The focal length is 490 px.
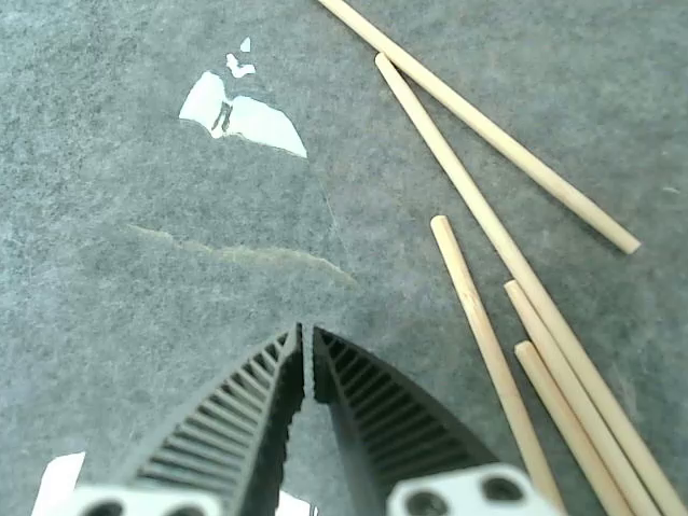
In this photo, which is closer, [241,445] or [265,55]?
[241,445]

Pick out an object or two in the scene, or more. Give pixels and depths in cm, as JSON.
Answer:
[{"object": "white torn scrap", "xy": [245, 113], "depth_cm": 17.3}]

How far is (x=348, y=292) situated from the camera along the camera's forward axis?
0.153m

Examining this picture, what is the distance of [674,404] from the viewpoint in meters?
0.140

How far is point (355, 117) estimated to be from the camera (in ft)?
0.554

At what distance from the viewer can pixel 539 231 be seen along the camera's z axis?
152mm

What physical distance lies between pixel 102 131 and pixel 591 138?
0.546ft

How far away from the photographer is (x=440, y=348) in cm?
14.9

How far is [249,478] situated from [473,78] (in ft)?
0.464

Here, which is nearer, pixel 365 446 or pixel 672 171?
pixel 365 446

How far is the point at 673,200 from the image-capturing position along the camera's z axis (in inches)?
5.96

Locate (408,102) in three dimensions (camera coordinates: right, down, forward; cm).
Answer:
(2.2, -5.2, 16.5)

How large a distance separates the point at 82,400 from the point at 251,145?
0.324ft

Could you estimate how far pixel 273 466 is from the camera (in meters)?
0.094

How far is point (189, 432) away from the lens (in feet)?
0.293

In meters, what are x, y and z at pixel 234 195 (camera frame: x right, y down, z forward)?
(-0.037, -0.021, 0.165)

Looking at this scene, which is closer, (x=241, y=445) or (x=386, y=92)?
(x=241, y=445)

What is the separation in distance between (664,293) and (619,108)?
60mm
